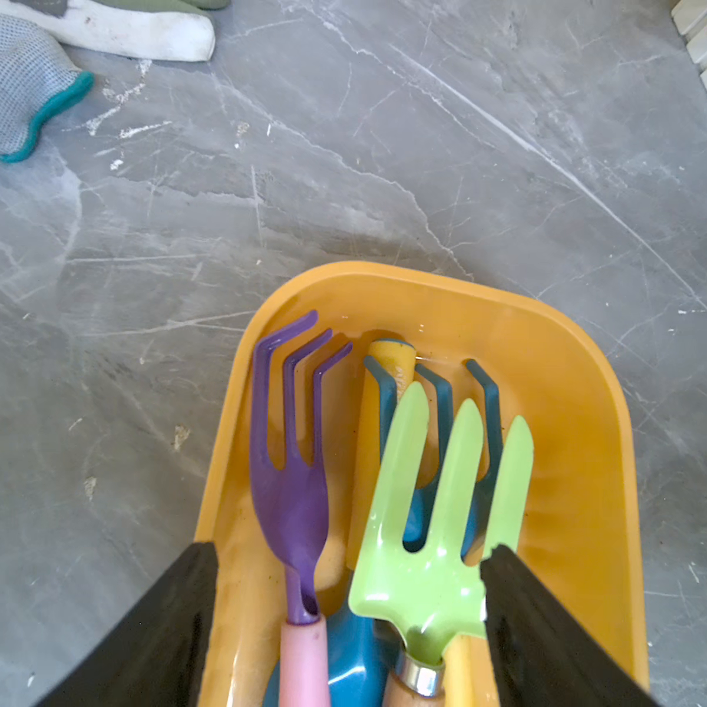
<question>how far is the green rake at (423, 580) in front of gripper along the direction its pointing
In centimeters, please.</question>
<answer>Close to 4.1 cm.</answer>
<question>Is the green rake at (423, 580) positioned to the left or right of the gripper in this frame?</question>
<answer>Right, I think.</answer>
